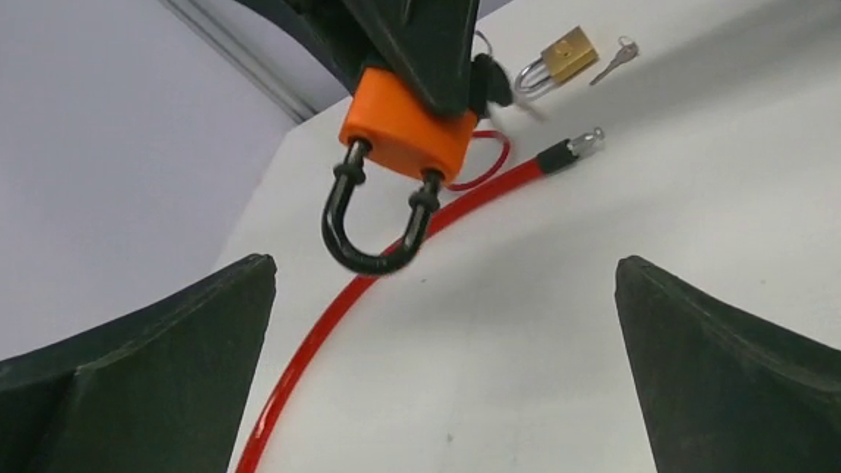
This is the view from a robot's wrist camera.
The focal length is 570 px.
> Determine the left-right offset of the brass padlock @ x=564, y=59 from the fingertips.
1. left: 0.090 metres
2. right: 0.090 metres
2
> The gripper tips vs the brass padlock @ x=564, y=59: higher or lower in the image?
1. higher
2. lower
2
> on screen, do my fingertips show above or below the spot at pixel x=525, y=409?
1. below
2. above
2
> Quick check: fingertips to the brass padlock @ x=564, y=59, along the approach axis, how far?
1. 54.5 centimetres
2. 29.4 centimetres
2
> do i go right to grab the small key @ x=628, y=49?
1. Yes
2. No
1
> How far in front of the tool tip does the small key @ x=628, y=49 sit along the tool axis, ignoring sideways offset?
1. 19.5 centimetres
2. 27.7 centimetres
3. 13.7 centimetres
2
